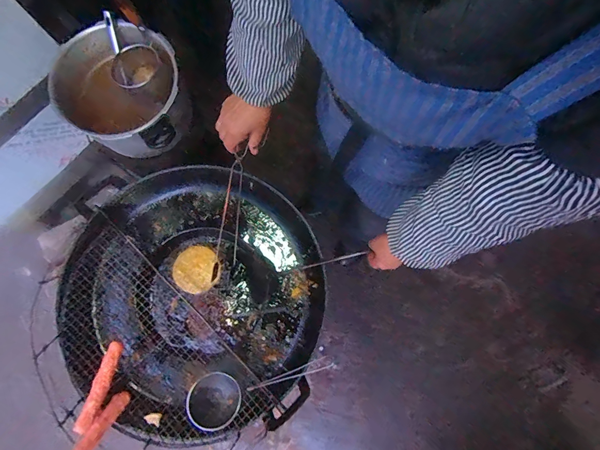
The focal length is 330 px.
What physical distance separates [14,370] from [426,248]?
1651mm

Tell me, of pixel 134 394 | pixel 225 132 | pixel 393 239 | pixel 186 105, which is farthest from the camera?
pixel 186 105

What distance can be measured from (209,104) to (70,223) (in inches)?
33.95

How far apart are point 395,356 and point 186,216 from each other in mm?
991

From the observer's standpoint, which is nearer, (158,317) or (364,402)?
(158,317)

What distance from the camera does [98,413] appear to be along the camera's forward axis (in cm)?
59.2

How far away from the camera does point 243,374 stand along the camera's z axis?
69.5 centimetres

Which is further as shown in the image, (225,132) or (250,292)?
(250,292)

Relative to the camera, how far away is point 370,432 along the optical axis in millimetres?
1178

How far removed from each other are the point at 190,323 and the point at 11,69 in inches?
30.97

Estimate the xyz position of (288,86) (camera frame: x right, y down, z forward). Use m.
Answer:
(-0.018, -0.222, 0.524)

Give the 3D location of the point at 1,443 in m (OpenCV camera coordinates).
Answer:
(-1.124, 0.821, 1.232)

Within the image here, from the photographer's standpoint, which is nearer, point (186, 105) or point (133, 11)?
point (133, 11)

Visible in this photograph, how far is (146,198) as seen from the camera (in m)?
0.75

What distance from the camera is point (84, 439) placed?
561 millimetres

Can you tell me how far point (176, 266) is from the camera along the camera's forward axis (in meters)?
0.78

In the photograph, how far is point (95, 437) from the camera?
567mm

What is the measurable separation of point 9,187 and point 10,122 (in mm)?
221

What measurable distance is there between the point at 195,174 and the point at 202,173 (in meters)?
0.01

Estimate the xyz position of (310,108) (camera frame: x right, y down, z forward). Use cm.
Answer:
(3.6, -41.5, 116.1)

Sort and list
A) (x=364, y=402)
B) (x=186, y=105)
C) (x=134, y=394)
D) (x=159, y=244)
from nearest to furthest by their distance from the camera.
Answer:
(x=134, y=394) < (x=159, y=244) < (x=186, y=105) < (x=364, y=402)

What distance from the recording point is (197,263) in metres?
0.77

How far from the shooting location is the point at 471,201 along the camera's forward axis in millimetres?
405
